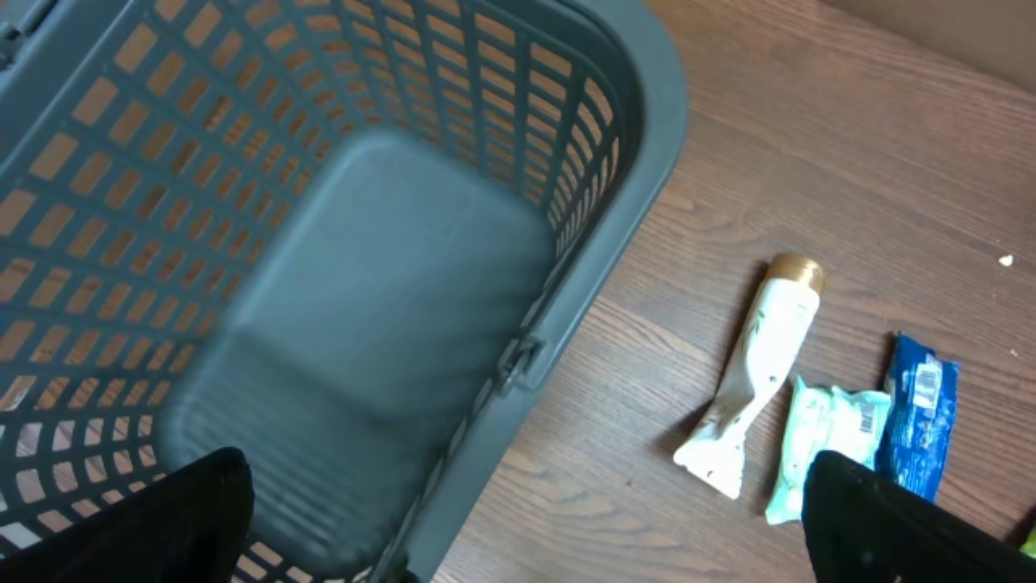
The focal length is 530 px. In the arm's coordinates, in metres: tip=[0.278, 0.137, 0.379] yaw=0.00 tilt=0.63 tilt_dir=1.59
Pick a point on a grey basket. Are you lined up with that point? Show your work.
Grey basket: at (649, 146)
Spot straight below the gripper: (519, 434)
Error right in the picture: about 0.047 m
Error up in the picture: about 0.105 m
Picture right, in the arm's axes = (cos(yaw), sin(yaw)) = (cos(0.00), sin(0.00)) = (1.000, 0.000)
Picture up, in the arm's axes = (-sin(yaw), cos(yaw)) = (0.000, 1.000)
Move = error right * picture right + error up * picture up = 0.047 * (1.000, 0.000) + 0.105 * (0.000, 1.000) = (0.047, 0.105) m
Target = tip + move = (0.278, 0.137) + (0.047, 0.105) = (0.325, 0.242) m
Length of the move = sqrt(0.047^2 + 0.105^2) = 0.115 m
Lined up (within 0.02 m)? 0.115 >= 0.02, so no
